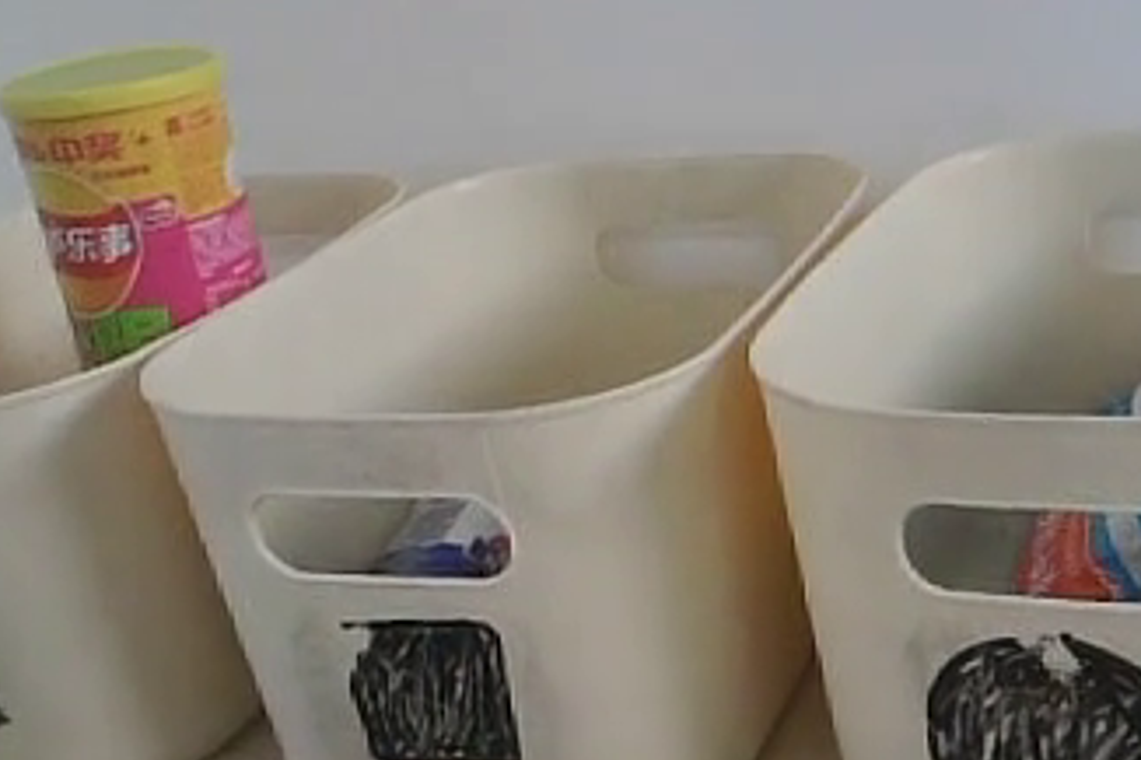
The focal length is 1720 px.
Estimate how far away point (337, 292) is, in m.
0.592
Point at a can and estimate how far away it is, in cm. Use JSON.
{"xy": [120, 131], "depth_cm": 54.3}
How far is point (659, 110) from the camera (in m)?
0.668
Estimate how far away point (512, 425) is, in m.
0.439
